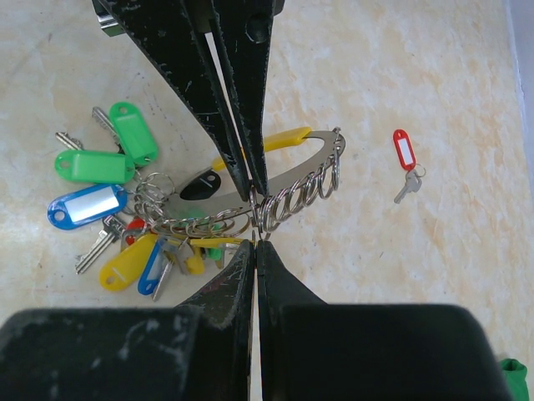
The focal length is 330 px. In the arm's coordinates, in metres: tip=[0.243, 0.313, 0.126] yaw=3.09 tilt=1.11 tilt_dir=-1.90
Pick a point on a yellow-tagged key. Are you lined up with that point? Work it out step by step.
Yellow-tagged key: at (125, 267)
Spot straight below the gripper: (197, 250)
Error right in the picture: about -0.043 m
Error up in the picture: about -0.012 m
Picture right, in the arm's axes = (cos(yaw), sin(yaw)) = (cos(3.09), sin(3.09)) = (-0.999, 0.052)
Picture up, in the arm's axes = (-sin(yaw), cos(yaw)) = (-0.052, -0.999)
Move = error right * picture right + error up * picture up = -0.043 * (-0.999, 0.052) + (-0.012) * (-0.052, -0.999) = (0.044, 0.010) m
Target = tip + move = (0.243, 0.313) + (0.044, 0.010) = (0.287, 0.323) m
Distance to move = sqrt(0.044^2 + 0.010^2) = 0.045 m
Lined up (within 0.02 m)? 0.045 >= 0.02, so no
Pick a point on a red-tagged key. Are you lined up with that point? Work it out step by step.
Red-tagged key: at (403, 145)
Spot straight below the gripper: (197, 250)
Error right in the picture: about 0.241 m
Error up in the picture: about 0.122 m
Picture right, in the arm's axes = (cos(yaw), sin(yaw)) = (cos(3.09), sin(3.09)) = (-0.999, 0.052)
Picture up, in the arm's axes = (-sin(yaw), cos(yaw)) = (-0.052, -0.999)
Move = error right * picture right + error up * picture up = 0.241 * (-0.999, 0.052) + 0.122 * (-0.052, -0.999) = (-0.247, -0.109) m
Target = tip + move = (0.243, 0.313) + (-0.247, -0.109) = (-0.004, 0.204) m
Distance to move = sqrt((-0.247)^2 + (-0.109)^2) = 0.270 m
Lined up (within 0.02 m)? 0.270 >= 0.02, so no
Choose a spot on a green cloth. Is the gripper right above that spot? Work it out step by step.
Green cloth: at (514, 371)
Spot straight below the gripper: (197, 250)
Error right in the picture: about 0.389 m
Error up in the picture: about -0.138 m
Picture right, in the arm's axes = (cos(yaw), sin(yaw)) = (cos(3.09), sin(3.09)) = (-0.999, 0.052)
Picture up, in the arm's axes = (-sin(yaw), cos(yaw)) = (-0.052, -0.999)
Move = error right * picture right + error up * picture up = 0.389 * (-0.999, 0.052) + (-0.138) * (-0.052, -0.999) = (-0.381, 0.158) m
Target = tip + move = (0.243, 0.313) + (-0.381, 0.158) = (-0.138, 0.471) m
Distance to move = sqrt((-0.381)^2 + 0.158^2) = 0.412 m
Lined up (within 0.02 m)? 0.412 >= 0.02, so no
